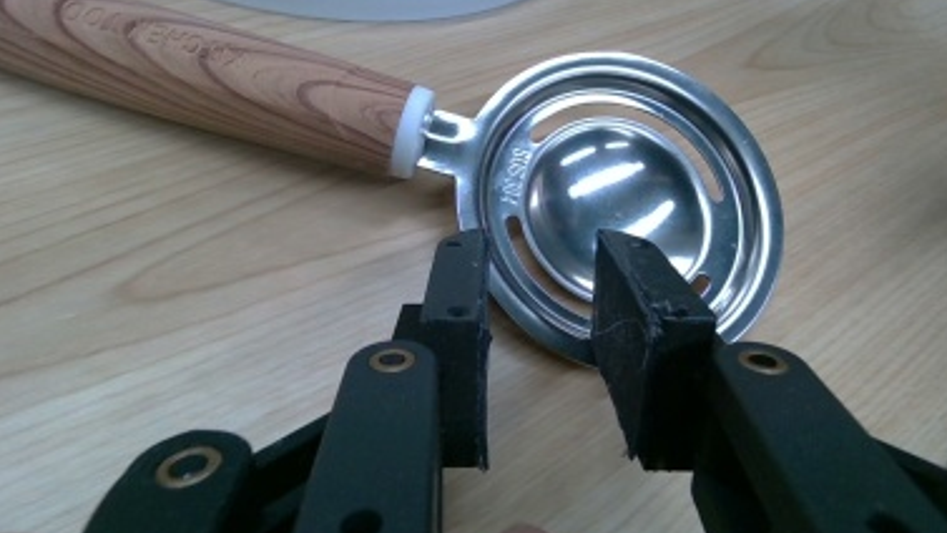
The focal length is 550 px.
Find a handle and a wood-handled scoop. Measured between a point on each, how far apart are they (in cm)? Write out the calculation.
Handle: at (109, 49), depth ≈ 10.4 cm
Wood-handled scoop: at (604, 147), depth ≈ 11.3 cm
Difference in the image plane ≈ 9.8 cm
Depth difference = 11.3 − 10.4 = 0.9 cm
Distance = √(difference in the image plane² + depth difference²) = √(9.8² + 0.9²) = 9.8 cm
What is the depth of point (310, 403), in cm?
9.7
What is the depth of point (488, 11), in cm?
15.9
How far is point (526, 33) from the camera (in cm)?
15.9
